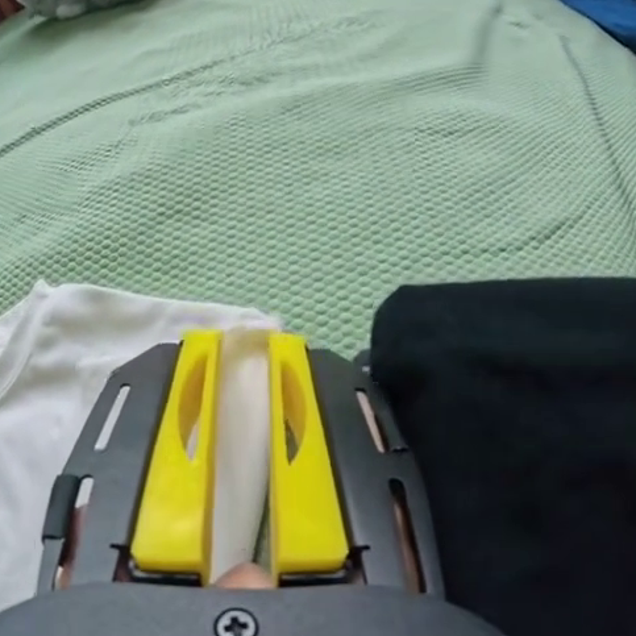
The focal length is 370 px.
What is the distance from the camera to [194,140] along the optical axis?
326mm

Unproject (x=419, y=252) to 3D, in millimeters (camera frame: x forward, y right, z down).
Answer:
(264, 74, -48)

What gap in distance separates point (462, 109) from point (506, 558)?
40.3 cm

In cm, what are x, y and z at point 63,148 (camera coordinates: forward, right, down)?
(34.6, -29.2, -21.3)

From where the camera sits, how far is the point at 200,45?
0.474 meters

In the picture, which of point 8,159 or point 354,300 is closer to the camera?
point 354,300

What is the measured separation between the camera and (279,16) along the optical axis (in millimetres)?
513

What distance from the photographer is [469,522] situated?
0.376 ft

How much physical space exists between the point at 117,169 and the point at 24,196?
12.5 cm

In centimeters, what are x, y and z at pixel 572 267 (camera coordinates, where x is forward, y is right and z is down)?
(26.0, 20.3, -4.2)

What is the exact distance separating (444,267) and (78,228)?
1.005ft

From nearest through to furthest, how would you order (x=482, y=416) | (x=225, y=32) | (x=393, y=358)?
(x=482, y=416) → (x=393, y=358) → (x=225, y=32)

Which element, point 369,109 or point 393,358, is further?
point 369,109

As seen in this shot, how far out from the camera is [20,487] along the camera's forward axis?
0.604 feet

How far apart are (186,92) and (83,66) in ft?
1.005

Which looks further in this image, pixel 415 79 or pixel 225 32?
pixel 225 32

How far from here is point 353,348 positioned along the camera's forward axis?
231 mm

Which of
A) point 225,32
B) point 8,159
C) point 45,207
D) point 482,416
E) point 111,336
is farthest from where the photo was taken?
point 225,32

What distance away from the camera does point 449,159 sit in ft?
1.031

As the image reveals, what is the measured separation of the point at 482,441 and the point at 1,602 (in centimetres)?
32.0

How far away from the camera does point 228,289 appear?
10.01 inches

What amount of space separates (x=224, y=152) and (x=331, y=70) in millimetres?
206

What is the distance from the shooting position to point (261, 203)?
0.946ft
